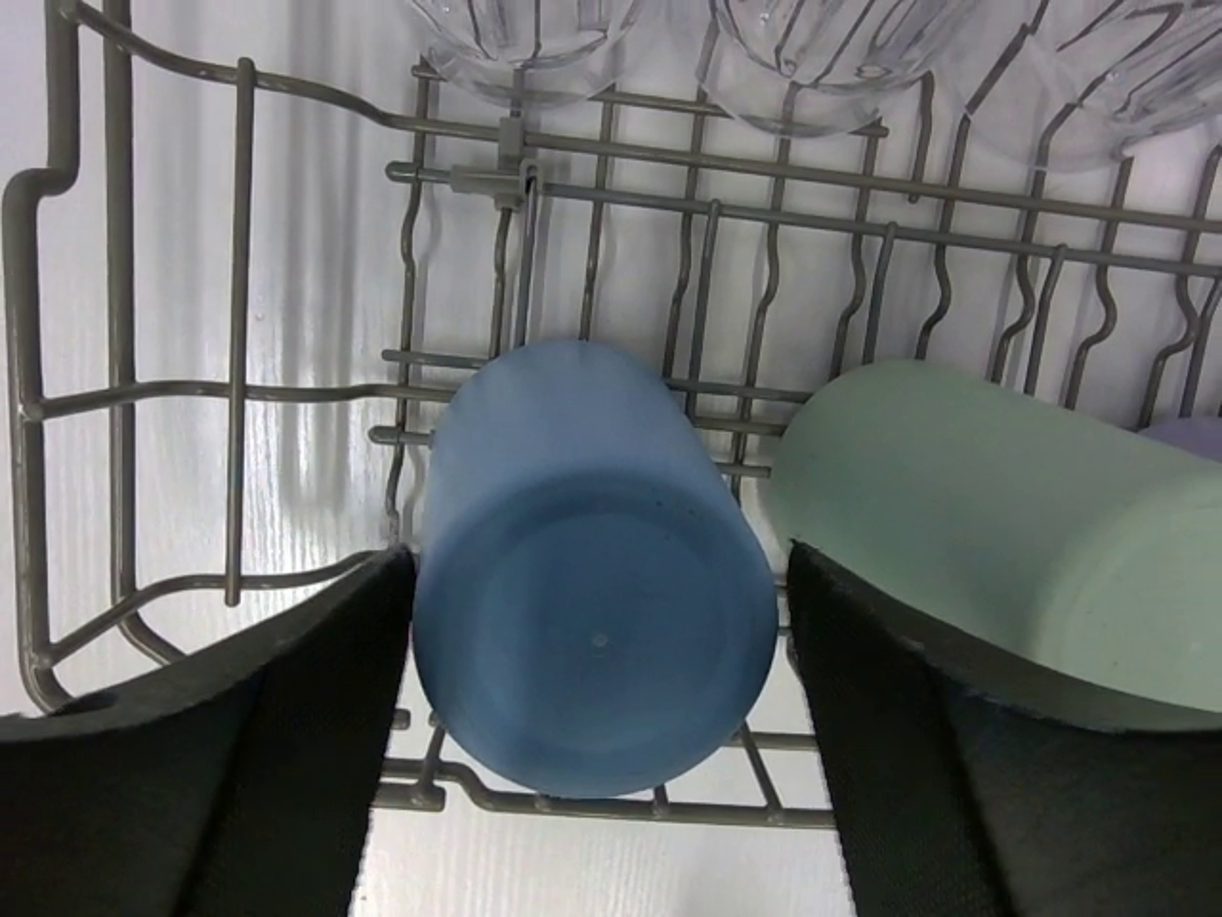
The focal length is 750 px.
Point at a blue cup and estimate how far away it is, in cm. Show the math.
Pixel: (596, 621)
Edges: (417, 663), (726, 488)
Size in pixels = sqrt((726 - 417)^2 + (663 - 488)^2) = 355 px
Actual size: about 5.7 cm
Depth = focal length * actual size / size in pixels = 750 * 5.7 / 355 = 12.0 cm
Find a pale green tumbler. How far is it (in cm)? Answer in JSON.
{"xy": [1037, 526], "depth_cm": 13.4}
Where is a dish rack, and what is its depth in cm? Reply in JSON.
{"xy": [520, 186], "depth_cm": 23.2}
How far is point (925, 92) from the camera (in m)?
0.241
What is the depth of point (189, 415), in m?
0.251
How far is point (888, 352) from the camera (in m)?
0.256
